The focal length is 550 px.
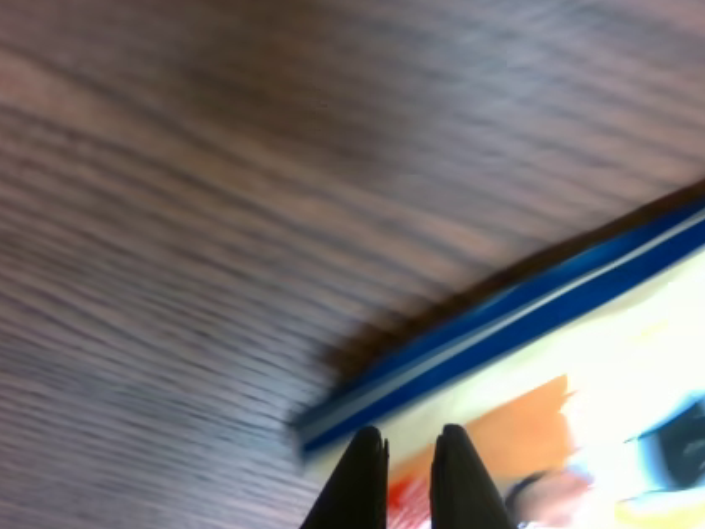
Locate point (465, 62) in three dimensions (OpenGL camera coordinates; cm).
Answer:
(2.6, 4.7, -12.4)

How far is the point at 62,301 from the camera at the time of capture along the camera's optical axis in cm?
14.3

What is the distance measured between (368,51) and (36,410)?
0.128 metres

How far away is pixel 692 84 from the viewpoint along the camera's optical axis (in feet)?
0.413

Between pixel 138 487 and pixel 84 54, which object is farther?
pixel 138 487

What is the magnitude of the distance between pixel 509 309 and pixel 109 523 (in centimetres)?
13.3

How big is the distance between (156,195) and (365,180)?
0.050m

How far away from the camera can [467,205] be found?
0.136m

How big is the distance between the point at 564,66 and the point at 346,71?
5.1cm

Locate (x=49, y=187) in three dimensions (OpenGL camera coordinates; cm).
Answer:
(-7.0, 1.8, -13.3)

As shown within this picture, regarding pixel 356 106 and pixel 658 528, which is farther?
pixel 658 528

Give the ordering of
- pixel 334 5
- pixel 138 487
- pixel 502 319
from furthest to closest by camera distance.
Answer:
pixel 138 487, pixel 502 319, pixel 334 5

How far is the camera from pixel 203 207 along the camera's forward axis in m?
0.135

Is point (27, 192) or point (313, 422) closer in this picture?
point (27, 192)

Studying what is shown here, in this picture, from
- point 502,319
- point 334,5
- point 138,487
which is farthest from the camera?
point 138,487

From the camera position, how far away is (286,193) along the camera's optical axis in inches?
5.28

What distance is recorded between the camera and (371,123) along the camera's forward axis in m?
0.129

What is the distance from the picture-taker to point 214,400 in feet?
0.504

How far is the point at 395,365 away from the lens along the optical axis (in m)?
0.147

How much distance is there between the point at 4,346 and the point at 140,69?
0.262 feet

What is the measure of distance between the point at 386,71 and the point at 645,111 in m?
0.065

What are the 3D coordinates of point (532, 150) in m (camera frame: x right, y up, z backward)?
(0.045, 0.028, -0.131)

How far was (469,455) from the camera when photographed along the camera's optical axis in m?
0.080
